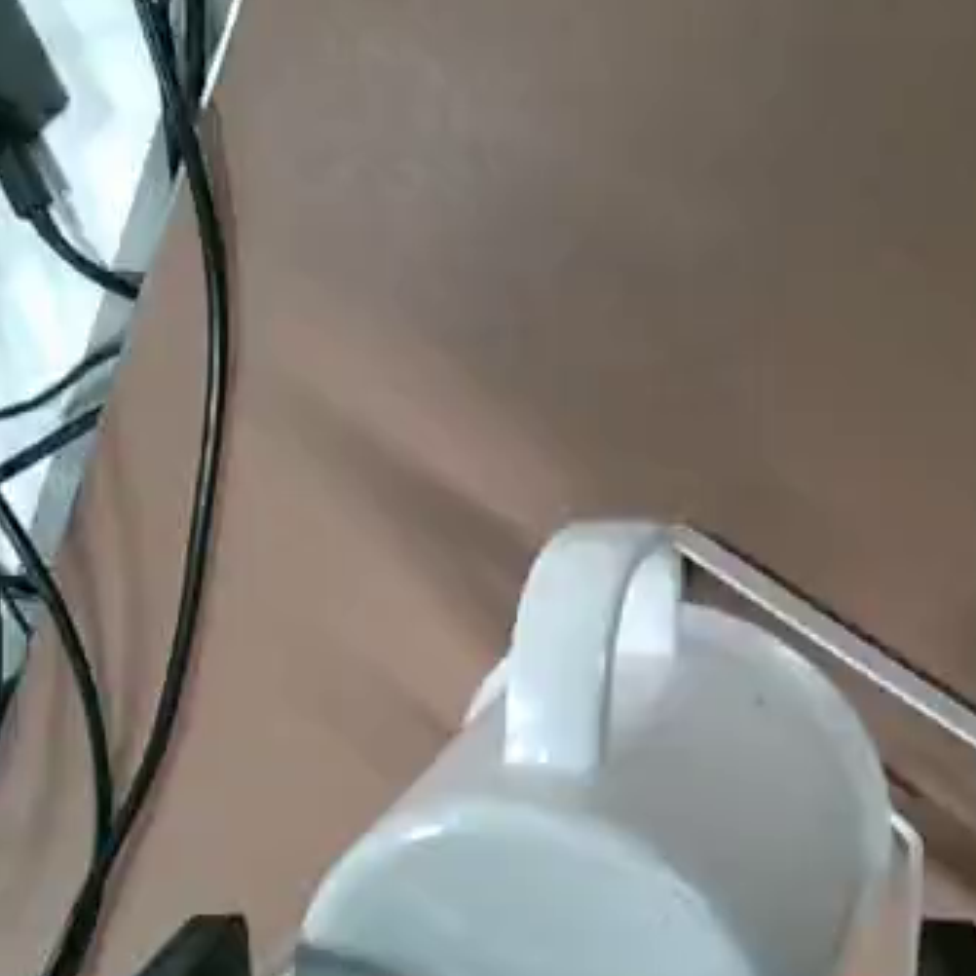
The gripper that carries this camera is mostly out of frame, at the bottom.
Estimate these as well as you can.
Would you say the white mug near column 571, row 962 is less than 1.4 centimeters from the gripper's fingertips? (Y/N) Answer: N
